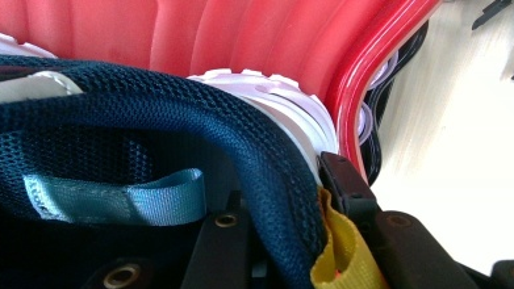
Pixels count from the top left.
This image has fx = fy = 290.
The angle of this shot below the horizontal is 64 degrees.
